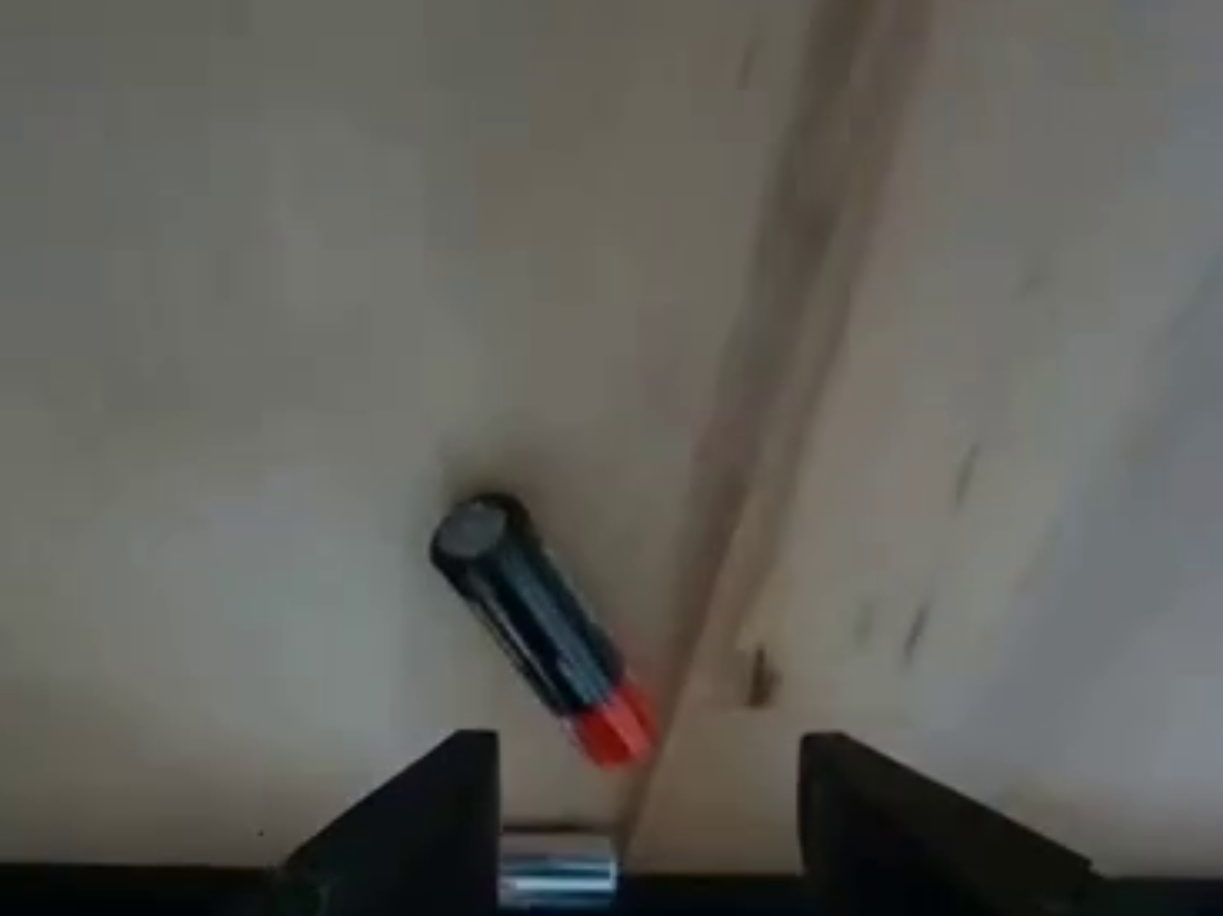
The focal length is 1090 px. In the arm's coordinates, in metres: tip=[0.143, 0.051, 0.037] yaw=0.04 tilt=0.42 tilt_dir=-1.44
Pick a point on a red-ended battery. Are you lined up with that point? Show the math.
Red-ended battery: pixel (488, 554)
Spot straight below the gripper: (607, 492)
Offset right in the image ~ -0.016 m
Offset up in the image ~ -0.003 m
Image right, in the arm's axes = (cos(yaw), sin(yaw)) = (cos(0.04), sin(0.04)) = (0.999, 0.040)
Image up, in the arm's axes = (-sin(yaw), cos(yaw)) = (-0.040, 0.999)
Move = offset right * image right + offset up * image up = -0.016 * (0.999, 0.040) + (-0.003) * (-0.040, 0.999) = (-0.016, -0.004) m
New position = tip + move = (0.143, 0.051) + (-0.016, -0.004) = (0.127, 0.047) m
Length of the move = sqrt((-0.016)**2 + (-0.004)**2) = 0.016 m
Lined up (within 0.02 m)? 0.016 < 0.02, so yes
